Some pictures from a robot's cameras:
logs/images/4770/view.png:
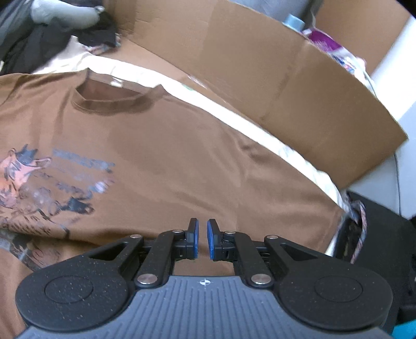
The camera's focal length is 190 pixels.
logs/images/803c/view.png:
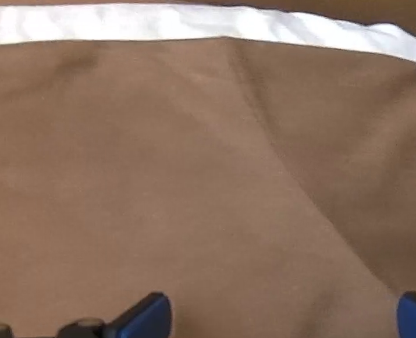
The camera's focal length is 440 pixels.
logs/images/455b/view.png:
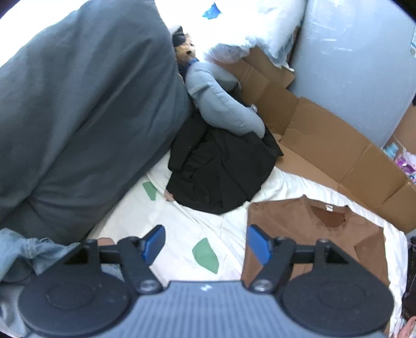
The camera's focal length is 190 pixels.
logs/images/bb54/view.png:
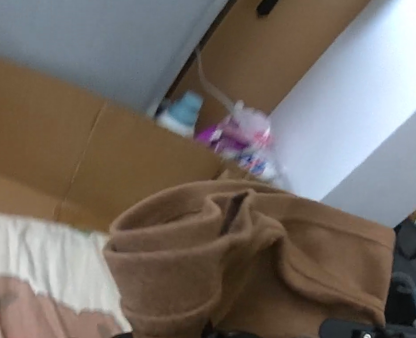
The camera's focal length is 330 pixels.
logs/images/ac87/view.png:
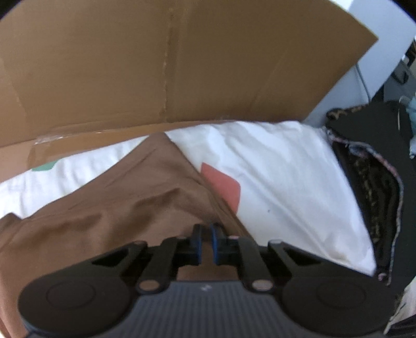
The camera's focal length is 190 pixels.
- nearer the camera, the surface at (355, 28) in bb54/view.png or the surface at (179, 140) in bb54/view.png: The surface at (179, 140) in bb54/view.png.
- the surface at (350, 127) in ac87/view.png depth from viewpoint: 0.208m.
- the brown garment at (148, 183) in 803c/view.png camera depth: 0.192m.
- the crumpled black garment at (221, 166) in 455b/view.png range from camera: 0.450m.
